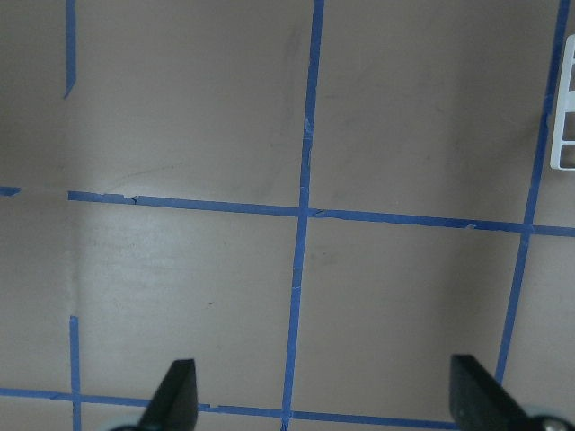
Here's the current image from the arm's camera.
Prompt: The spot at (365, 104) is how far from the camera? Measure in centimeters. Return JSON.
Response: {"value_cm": 42.2}

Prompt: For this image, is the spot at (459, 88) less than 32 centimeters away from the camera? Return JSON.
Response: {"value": false}

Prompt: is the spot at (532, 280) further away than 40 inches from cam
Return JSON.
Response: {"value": false}

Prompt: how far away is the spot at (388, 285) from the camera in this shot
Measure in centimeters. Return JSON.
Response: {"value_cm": 45.7}

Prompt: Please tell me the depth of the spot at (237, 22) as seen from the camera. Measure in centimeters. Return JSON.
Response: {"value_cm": 40.9}

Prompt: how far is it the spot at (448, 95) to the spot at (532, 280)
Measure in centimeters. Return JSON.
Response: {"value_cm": 22.0}

